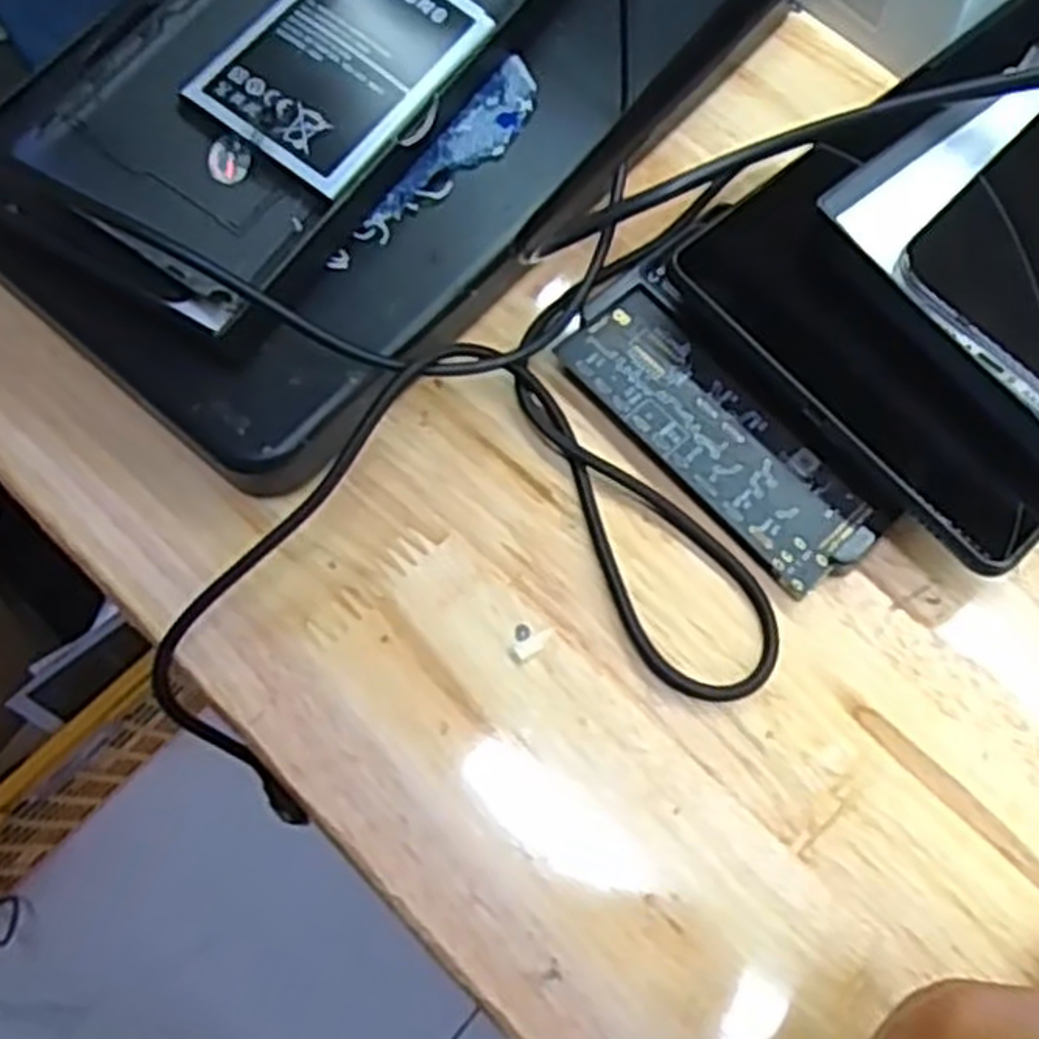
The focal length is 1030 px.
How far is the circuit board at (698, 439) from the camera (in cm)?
29.2
